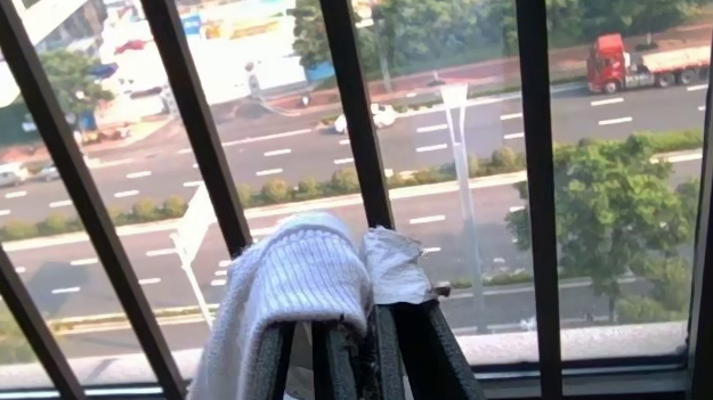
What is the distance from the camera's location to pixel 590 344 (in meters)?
0.736

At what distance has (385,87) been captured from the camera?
622 millimetres

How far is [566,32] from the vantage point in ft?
1.922

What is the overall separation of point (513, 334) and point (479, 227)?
0.136m

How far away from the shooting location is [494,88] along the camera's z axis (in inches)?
24.31

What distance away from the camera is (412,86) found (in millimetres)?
628

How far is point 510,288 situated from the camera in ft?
2.403

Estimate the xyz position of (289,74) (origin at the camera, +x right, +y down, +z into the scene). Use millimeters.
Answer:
(-57, -103, 629)

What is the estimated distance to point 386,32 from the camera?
600mm

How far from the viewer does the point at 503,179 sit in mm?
672

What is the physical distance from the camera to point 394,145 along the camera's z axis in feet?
2.138

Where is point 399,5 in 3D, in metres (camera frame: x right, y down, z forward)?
(0.031, -0.147, 0.589)

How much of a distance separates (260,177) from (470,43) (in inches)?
8.60

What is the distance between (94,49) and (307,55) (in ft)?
0.619

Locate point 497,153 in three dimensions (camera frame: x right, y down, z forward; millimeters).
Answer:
(120, -38, 657)
